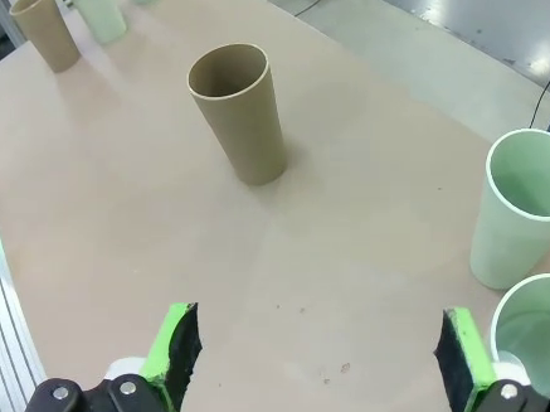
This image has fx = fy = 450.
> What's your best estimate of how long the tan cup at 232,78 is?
167 millimeters
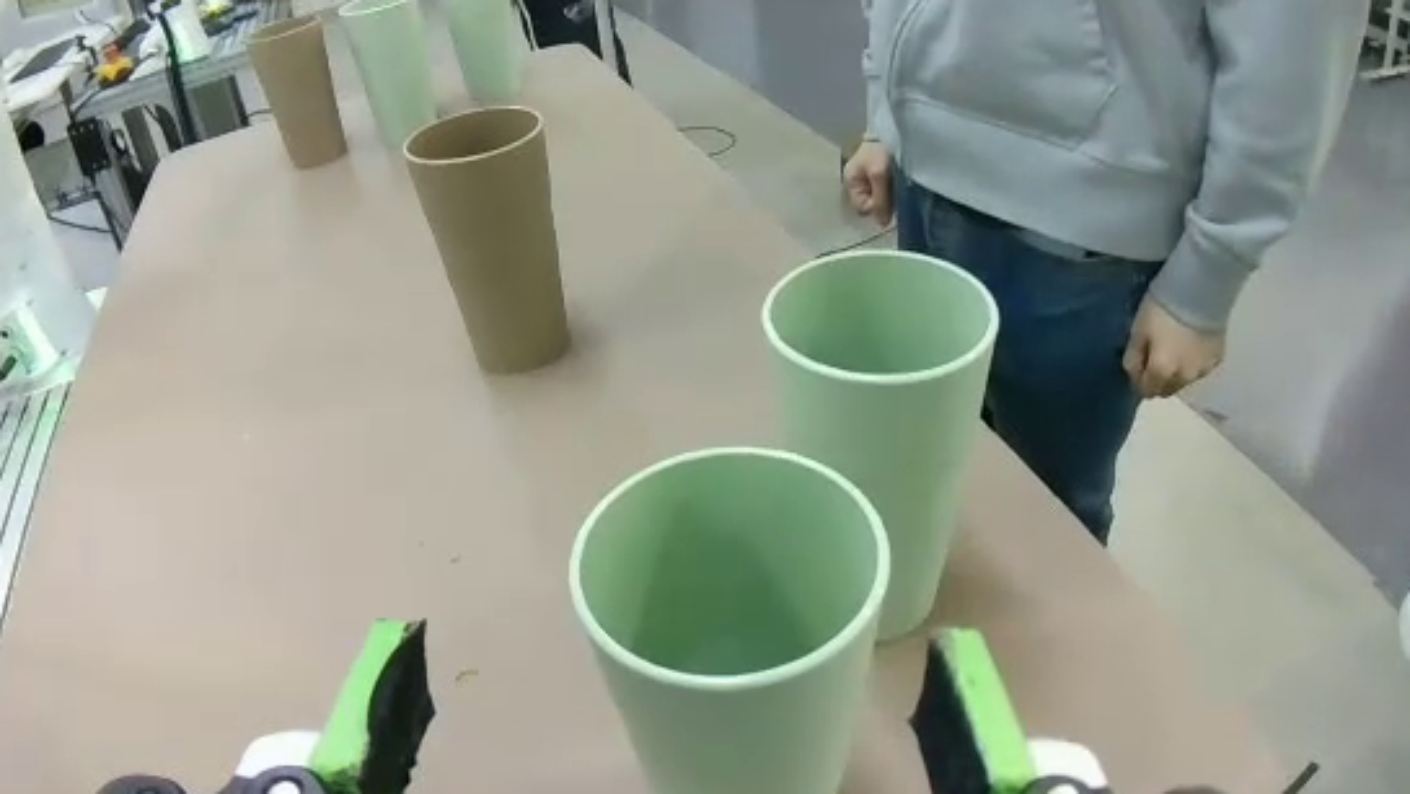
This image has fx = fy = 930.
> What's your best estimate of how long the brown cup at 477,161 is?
172 millimeters
